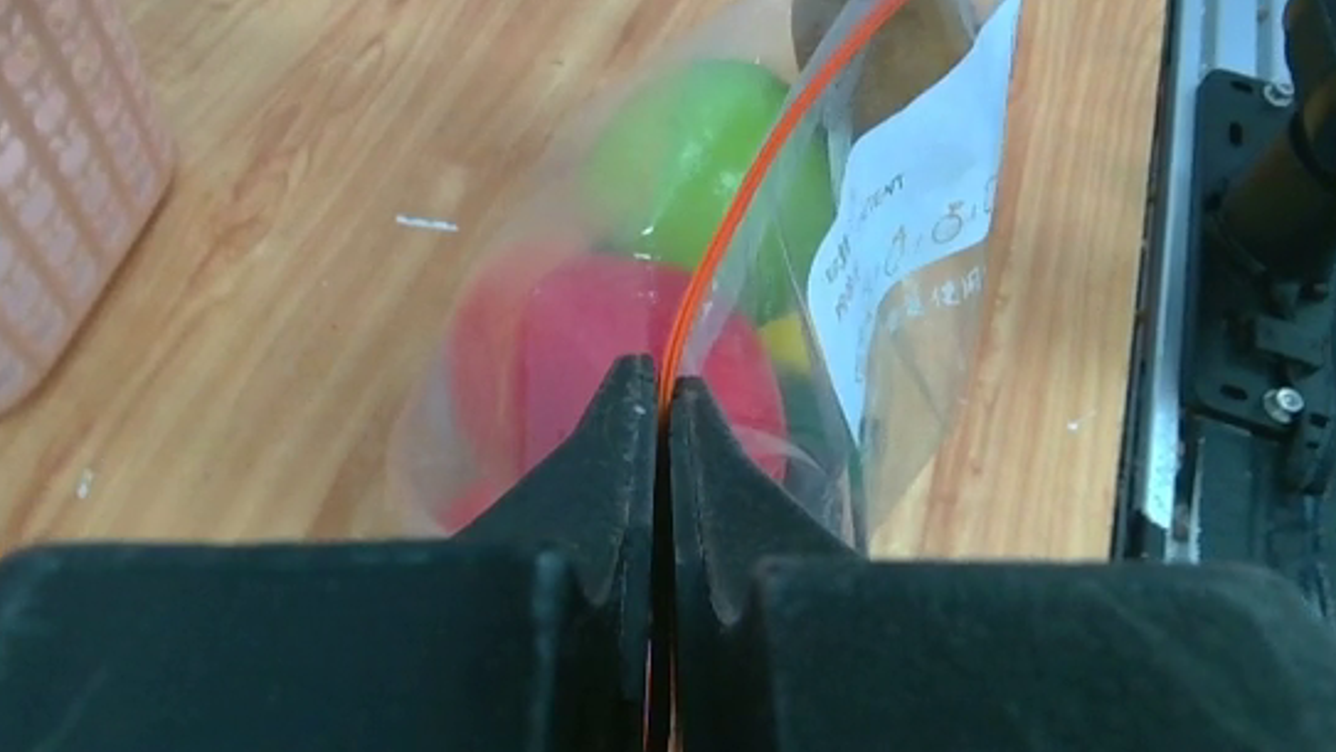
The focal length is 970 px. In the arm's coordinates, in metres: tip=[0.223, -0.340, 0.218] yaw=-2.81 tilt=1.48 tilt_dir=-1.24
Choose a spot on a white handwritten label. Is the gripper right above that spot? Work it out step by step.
White handwritten label: pixel (918, 186)
Spot straight below the gripper: (628, 676)
Offset right in the image ~ 0.057 m
Offset up in the image ~ 0.070 m
Image right, in the arm's axes = (cos(yaw), sin(yaw)) = (cos(-2.81), sin(-2.81)) = (-0.946, -0.326)
Image up, in the arm's axes = (-sin(yaw), cos(yaw)) = (0.326, -0.946)
Move = offset right * image right + offset up * image up = 0.057 * (-0.946, -0.326) + 0.070 * (0.326, -0.946) = (-0.031, -0.085) m
Goal = tip + move = (0.223, -0.340) + (-0.031, -0.085) = (0.192, -0.425) m
Length of the move = sqrt((-0.031)**2 + (-0.085)**2) = 0.090 m
Lined up (within 0.02 m)? 0.090 >= 0.02, so no
